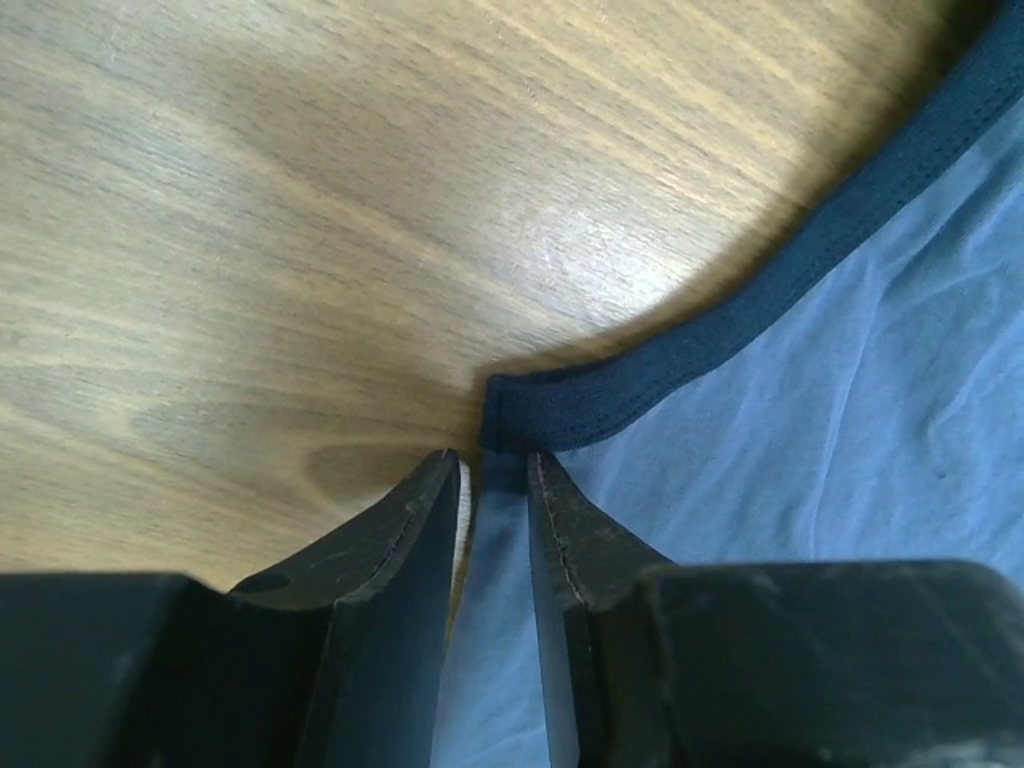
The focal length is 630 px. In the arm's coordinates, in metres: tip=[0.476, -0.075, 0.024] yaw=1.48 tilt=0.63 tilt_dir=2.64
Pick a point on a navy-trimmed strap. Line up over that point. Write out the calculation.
Navy-trimmed strap: pixel (564, 408)
Where the gripper would land: (487, 454)
Offset right in the image ≈ 0.019 m
Offset up in the image ≈ 0.011 m
Image right, in the arm's axes = (cos(yaw), sin(yaw)) = (cos(1.48), sin(1.48)) = (0.091, 0.996)
Image up, in the arm's axes = (-sin(yaw), cos(yaw)) = (-0.996, 0.091)
Move = offset right * image right + offset up * image up = 0.019 * (0.091, 0.996) + 0.011 * (-0.996, 0.091) = (-0.009, 0.020) m
New position = tip + move = (0.476, -0.075) + (-0.009, 0.020) = (0.467, -0.055) m
Length of the move = sqrt((-0.009)^2 + 0.020^2) = 0.022 m
Already lined up (within 0.02 m)? 0.022 >= 0.02, so no
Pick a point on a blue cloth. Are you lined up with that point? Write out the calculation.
Blue cloth: pixel (837, 423)
Where the gripper would land: (487, 454)
Offset right in the image ≈ 0.106 m
Offset up in the image ≈ -0.003 m
Image right, in the arm's axes = (cos(yaw), sin(yaw)) = (cos(1.48), sin(1.48)) = (0.091, 0.996)
Image up, in the arm's axes = (-sin(yaw), cos(yaw)) = (-0.996, 0.091)
Move = offset right * image right + offset up * image up = 0.106 * (0.091, 0.996) + (-0.003) * (-0.996, 0.091) = (0.013, 0.105) m
New position = tip + move = (0.476, -0.075) + (0.013, 0.105) = (0.489, 0.030) m
Length of the move = sqrt(0.013^2 + 0.105^2) = 0.106 m
Lined up (within 0.02 m)? 0.106 >= 0.02, so no
